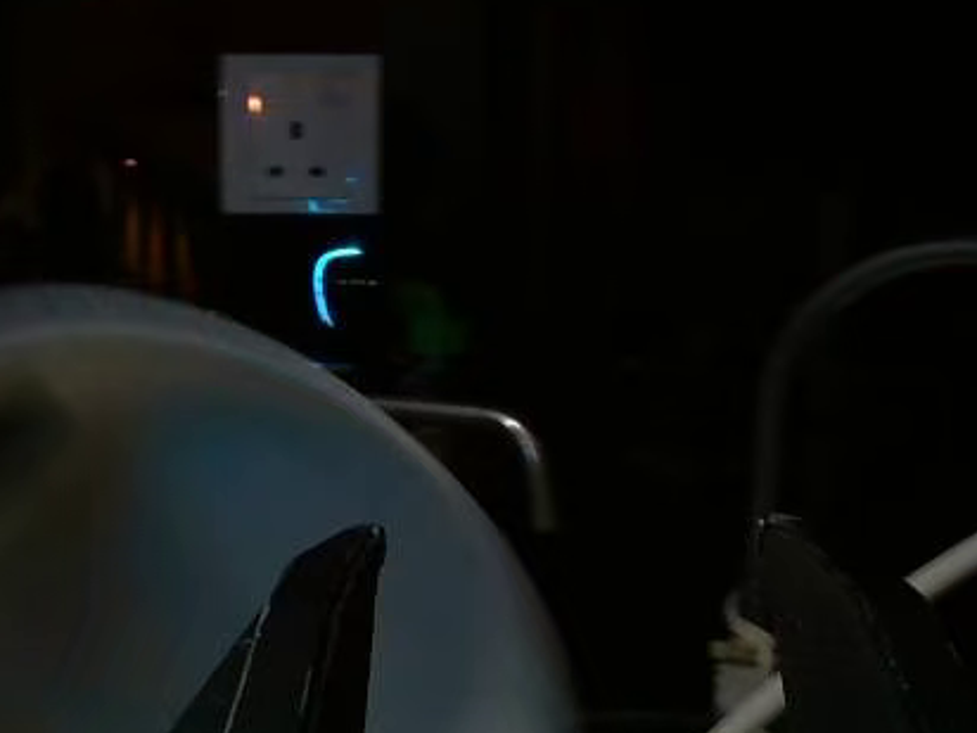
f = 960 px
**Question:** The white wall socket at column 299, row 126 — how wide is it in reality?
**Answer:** 8.2 centimetres

